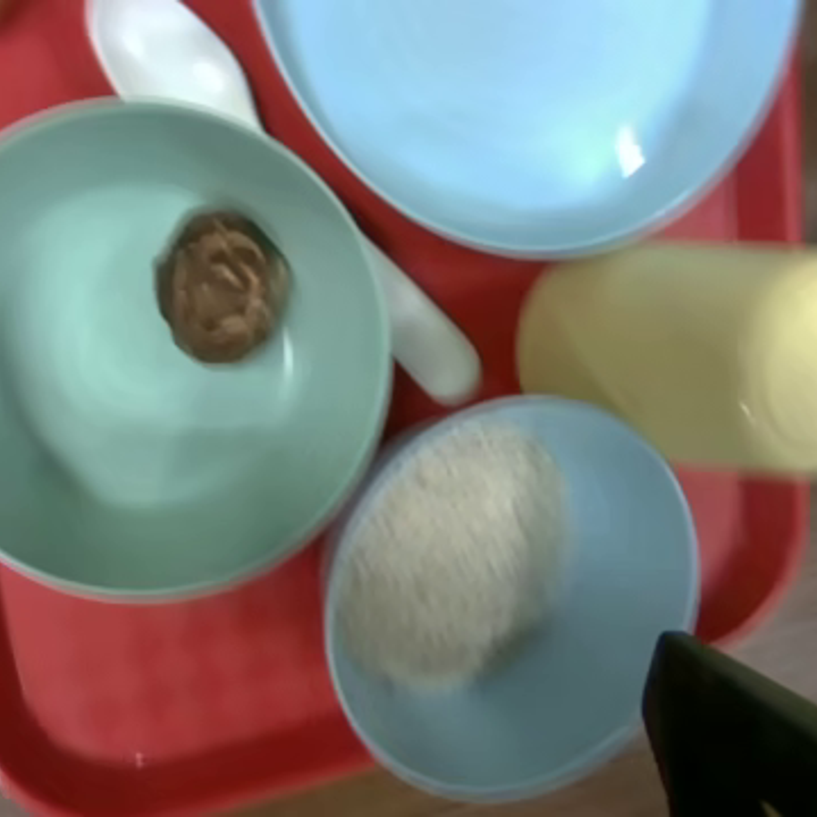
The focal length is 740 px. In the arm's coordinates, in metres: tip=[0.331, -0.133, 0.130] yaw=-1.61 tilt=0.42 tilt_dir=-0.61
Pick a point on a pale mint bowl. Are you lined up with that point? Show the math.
Pale mint bowl: pixel (137, 468)
Where the gripper would land: (198, 473)
Gap right in the image ~ -0.018 m
Gap up in the image ~ 0.001 m
Image right, in the arm's axes = (cos(yaw), sin(yaw)) = (cos(-1.61), sin(-1.61)) = (-0.039, -0.999)
Image up, in the arm's axes = (-sin(yaw), cos(yaw)) = (0.999, -0.039)
Move = gap right * image right + gap up * image up = -0.018 * (-0.039, -0.999) + 0.001 * (0.999, -0.039) = (0.002, 0.018) m
Target = tip + move = (0.331, -0.133) + (0.002, 0.018) = (0.333, -0.115) m
Distance to move = sqrt(0.002**2 + 0.018**2) = 0.018 m
Lined up (within 0.02 m)? 0.018 < 0.02, so yes
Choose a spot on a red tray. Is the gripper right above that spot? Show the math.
Red tray: pixel (148, 711)
Where the gripper would land: (198, 473)
Gap right in the image ~ -0.016 m
Gap up in the image ~ -0.080 m
Image right, in the arm's axes = (cos(yaw), sin(yaw)) = (cos(-1.61), sin(-1.61)) = (-0.039, -0.999)
Image up, in the arm's axes = (-sin(yaw), cos(yaw)) = (0.999, -0.039)
Move = gap right * image right + gap up * image up = -0.016 * (-0.039, -0.999) + (-0.080) * (0.999, -0.039) = (-0.079, 0.019) m
Target = tip + move = (0.331, -0.133) + (-0.079, 0.019) = (0.252, -0.114) m
Distance to move = sqrt((-0.079)**2 + 0.019**2) = 0.081 m
Lined up (within 0.02 m)? 0.081 >= 0.02, so no
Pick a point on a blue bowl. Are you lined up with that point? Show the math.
Blue bowl: pixel (541, 121)
Where the gripper would land: (198, 473)
Gap right in the image ~ 0.113 m
Gap up in the image ~ 0.113 m
Image right, in the arm's axes = (cos(yaw), sin(yaw)) = (cos(-1.61), sin(-1.61)) = (-0.039, -0.999)
Image up, in the arm's axes = (-sin(yaw), cos(yaw)) = (0.999, -0.039)
Move = gap right * image right + gap up * image up = 0.113 * (-0.039, -0.999) + 0.113 * (0.999, -0.039) = (0.108, -0.117) m
Target = tip + move = (0.331, -0.133) + (0.108, -0.117) = (0.439, -0.250) m
Distance to move = sqrt(0.108**2 + (-0.117)**2) = 0.159 m
Lined up (within 0.02 m)? 0.159 >= 0.02, so no
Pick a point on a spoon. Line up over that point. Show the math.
Spoon: pixel (169, 60)
Where the gripper would land: (198, 473)
Gap right in the image ~ -0.008 m
Gap up in the image ~ 0.118 m
Image right, in the arm's axes = (cos(yaw), sin(yaw)) = (cos(-1.61), sin(-1.61)) = (-0.039, -0.999)
Image up, in the arm's axes = (-sin(yaw), cos(yaw)) = (0.999, -0.039)
Move = gap right * image right + gap up * image up = -0.008 * (-0.039, -0.999) + 0.118 * (0.999, -0.039) = (0.118, 0.003) m
Target = tip + move = (0.331, -0.133) + (0.118, 0.003) = (0.449, -0.130) m
Distance to move = sqrt(0.118**2 + 0.003**2) = 0.118 m
Already lined up (within 0.02 m)? 0.118 >= 0.02, so no
